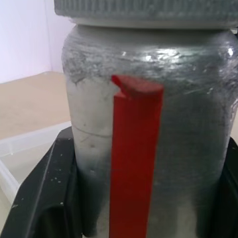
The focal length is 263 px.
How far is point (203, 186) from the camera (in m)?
0.06
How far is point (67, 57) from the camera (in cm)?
6.2
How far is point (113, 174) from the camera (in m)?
0.06
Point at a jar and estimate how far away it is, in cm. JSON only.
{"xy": [154, 136], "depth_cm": 5.6}
